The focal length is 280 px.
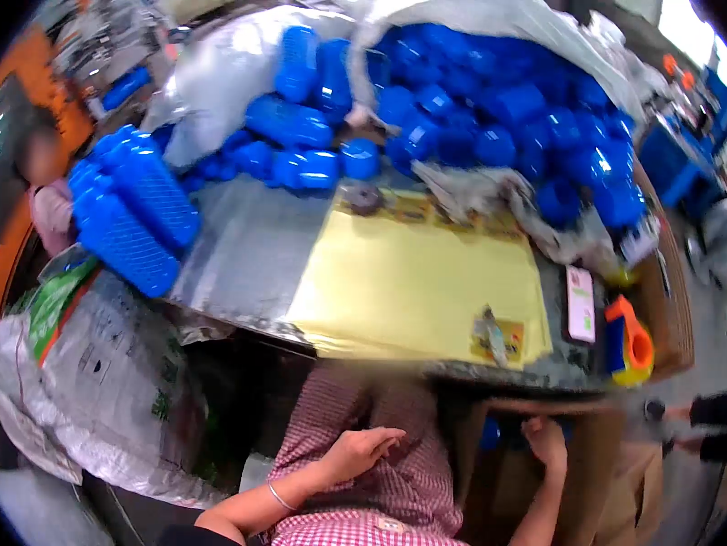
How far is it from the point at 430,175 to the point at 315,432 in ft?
1.761

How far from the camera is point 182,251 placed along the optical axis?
1.990 feet

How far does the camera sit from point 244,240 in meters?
0.581

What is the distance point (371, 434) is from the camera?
369 mm

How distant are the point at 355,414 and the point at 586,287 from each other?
1.801 feet

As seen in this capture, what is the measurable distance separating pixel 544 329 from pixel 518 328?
0.059 meters

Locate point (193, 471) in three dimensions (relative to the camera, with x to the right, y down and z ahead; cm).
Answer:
(-63.3, 72.0, 68.9)

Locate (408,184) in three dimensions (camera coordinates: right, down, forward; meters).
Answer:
(0.103, -0.204, 0.620)

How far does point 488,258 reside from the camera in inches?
20.56

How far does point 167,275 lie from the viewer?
574 mm

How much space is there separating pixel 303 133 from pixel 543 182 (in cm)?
58.0

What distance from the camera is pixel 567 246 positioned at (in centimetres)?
44.2

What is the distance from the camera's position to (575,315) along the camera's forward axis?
430 millimetres

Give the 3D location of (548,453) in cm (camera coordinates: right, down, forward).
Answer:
(33.7, 32.4, 34.5)

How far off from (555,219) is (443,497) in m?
0.618

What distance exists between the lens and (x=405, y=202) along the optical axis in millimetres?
603

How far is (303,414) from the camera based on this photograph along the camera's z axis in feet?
1.644

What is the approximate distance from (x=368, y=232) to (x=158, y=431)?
0.791 metres
